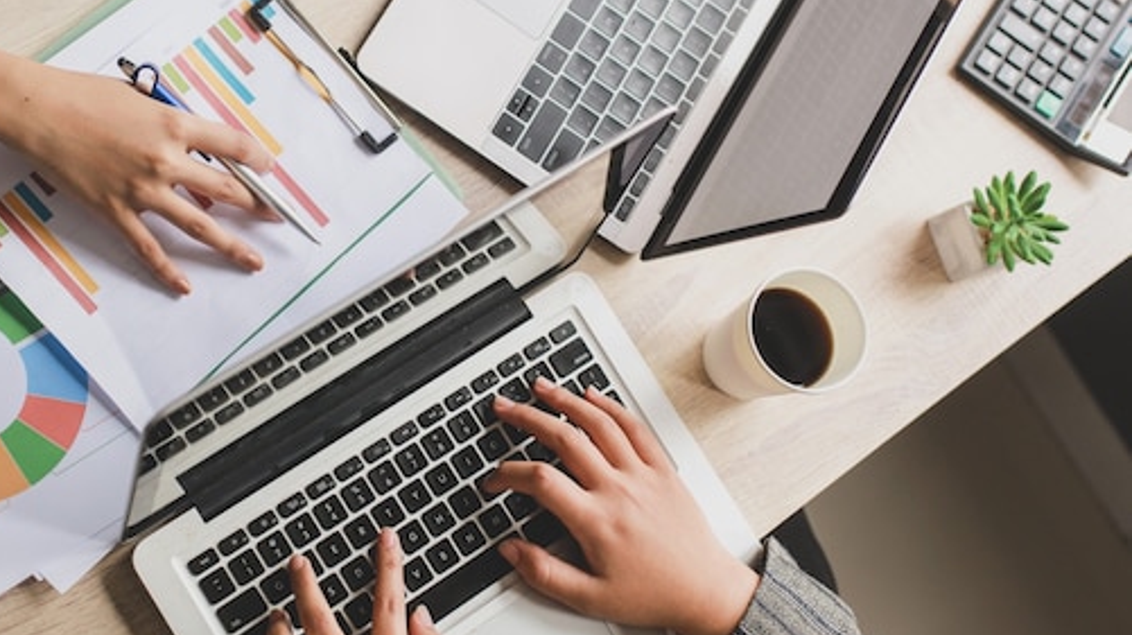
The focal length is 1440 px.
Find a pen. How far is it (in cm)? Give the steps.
Location: (227, 163)
Endpoints: (118, 59), (319, 242)
Apparent span = sqrt((319 - 118)**2 + (242 - 59)**2) = 272 px
True span ~ 14.8 cm
Depth = focal length * true span / apparent span = 1440 * 14.8 / 272 = 78.4 cm
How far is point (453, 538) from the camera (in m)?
0.772
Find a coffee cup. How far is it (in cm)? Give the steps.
Location: (787, 337)
Endpoints: (706, 369), (859, 310)
Apparent span = sqrt((859 - 706)**2 + (369 - 310)**2) = 164 px
True span ~ 9.2 cm
Depth = focal length * true span / apparent span = 1440 * 9.2 / 164 = 80.8 cm
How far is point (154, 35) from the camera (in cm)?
81.1
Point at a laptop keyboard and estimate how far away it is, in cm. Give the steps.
Location: (405, 502)
Endpoints: (224, 629), (599, 371)
Apparent span = sqrt((599 - 224)**2 + (629 - 371)**2) = 455 px
True span ~ 24.3 cm
Depth = focal length * true span / apparent span = 1440 * 24.3 / 455 = 76.9 cm
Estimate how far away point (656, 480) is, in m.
0.796
